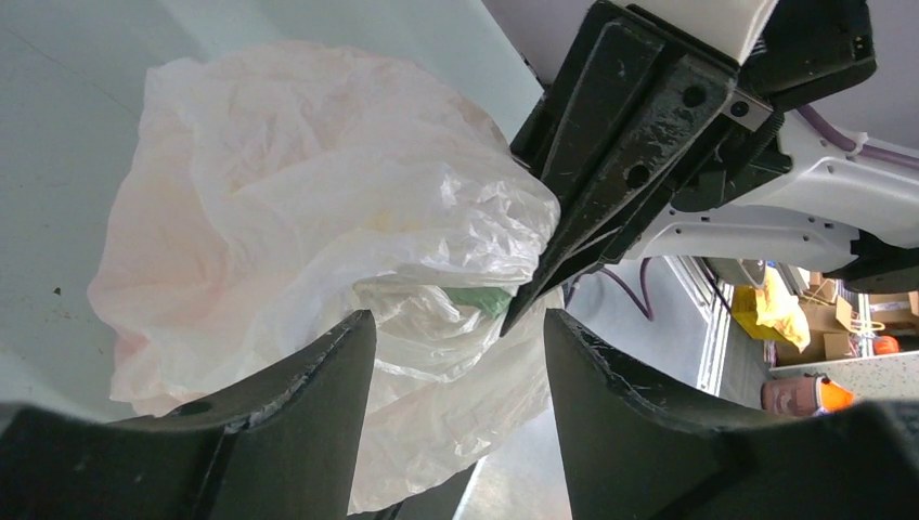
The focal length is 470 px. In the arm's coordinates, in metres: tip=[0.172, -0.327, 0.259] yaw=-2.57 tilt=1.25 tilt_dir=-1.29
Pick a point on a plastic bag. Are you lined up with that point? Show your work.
Plastic bag: pixel (326, 195)
Spot straight below the gripper: (407, 329)
Offset right in the image ~ -0.031 m
Offset up in the image ~ 0.048 m
Image right, in the arm's axes = (cos(yaw), sin(yaw)) = (cos(-2.57), sin(-2.57)) = (-0.841, -0.541)
Image up, in the arm's axes = (-sin(yaw), cos(yaw)) = (0.541, -0.841)
Move = offset right * image right + offset up * image up = -0.031 * (-0.841, -0.541) + 0.048 * (0.541, -0.841) = (0.052, -0.024) m
New position = tip + move = (0.172, -0.327) + (0.052, -0.024) = (0.224, -0.351) m
Distance to move = sqrt(0.052**2 + (-0.024)**2) = 0.057 m
Lined up (within 0.02 m)? 0.057 >= 0.02, so no
